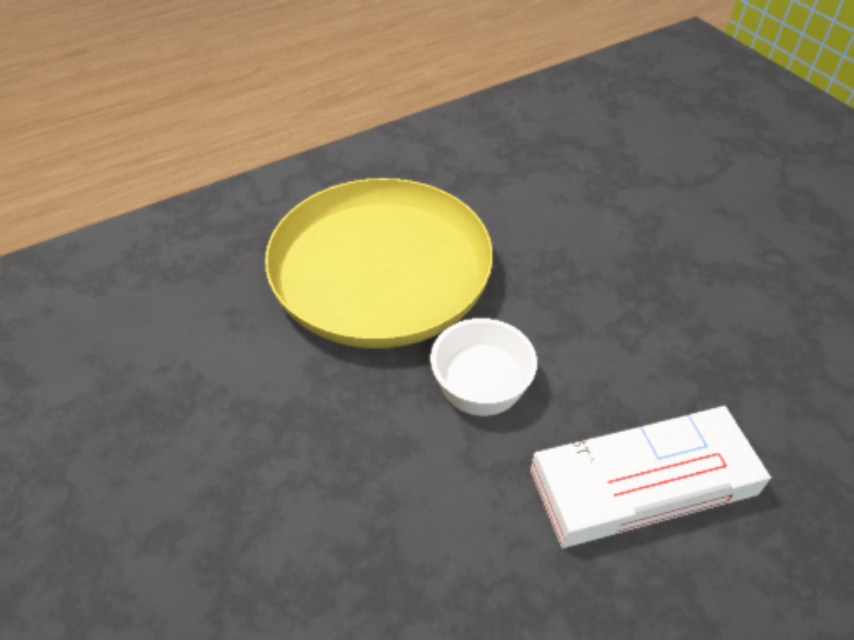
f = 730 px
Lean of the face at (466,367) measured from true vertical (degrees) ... 90°
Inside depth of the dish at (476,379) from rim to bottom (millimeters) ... 17 millimeters
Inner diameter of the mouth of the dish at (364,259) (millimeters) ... 147 millimeters
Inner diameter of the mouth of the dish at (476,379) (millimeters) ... 56 millimeters
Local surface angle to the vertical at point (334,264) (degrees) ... 90°
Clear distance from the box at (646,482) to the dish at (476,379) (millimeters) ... 35 millimeters
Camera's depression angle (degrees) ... 50°
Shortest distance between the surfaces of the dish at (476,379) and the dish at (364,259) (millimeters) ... 5 millimeters
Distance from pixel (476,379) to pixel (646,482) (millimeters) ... 114 millimeters
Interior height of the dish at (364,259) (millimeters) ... 18 millimeters
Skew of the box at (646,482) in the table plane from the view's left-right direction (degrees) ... 15°
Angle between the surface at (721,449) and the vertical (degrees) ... 90°
